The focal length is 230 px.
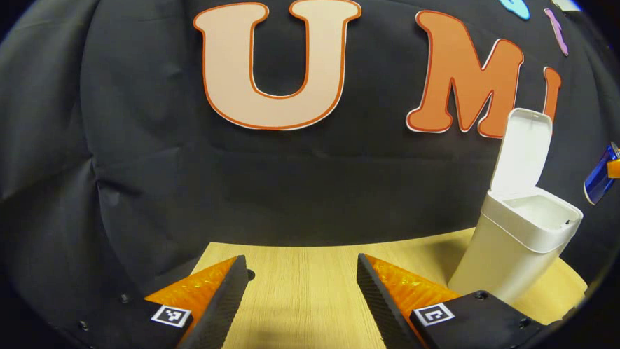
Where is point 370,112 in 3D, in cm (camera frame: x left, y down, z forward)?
(-11.4, -13.1, 39.6)

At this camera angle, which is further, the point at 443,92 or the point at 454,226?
the point at 454,226

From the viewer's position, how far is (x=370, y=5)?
0.283 metres

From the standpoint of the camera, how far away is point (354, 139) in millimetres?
423

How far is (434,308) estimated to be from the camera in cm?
7.0

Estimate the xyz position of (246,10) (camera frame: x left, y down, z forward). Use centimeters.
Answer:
(10.7, -32.4, 27.9)

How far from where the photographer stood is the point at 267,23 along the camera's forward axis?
29.9 cm

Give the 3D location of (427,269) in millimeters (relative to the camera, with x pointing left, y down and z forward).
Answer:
(-333, 308, 519)

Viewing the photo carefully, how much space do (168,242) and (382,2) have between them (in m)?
0.758

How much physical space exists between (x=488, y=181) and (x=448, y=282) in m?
0.343

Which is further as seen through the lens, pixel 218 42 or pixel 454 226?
pixel 454 226

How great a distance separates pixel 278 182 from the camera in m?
0.469

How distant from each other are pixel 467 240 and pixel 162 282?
3.102ft

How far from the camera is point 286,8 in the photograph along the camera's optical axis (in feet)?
0.936

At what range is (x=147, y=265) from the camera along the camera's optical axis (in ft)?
1.365

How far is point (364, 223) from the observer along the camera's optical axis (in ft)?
1.797

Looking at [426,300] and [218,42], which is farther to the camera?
[218,42]

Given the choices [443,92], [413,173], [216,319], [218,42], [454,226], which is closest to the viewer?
[216,319]

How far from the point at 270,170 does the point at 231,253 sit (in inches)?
12.56

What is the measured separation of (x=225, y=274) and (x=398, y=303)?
99 mm

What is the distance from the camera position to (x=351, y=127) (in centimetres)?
41.0

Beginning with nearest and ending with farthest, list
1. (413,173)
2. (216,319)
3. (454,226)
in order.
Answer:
(216,319)
(413,173)
(454,226)

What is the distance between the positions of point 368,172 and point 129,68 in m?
0.554
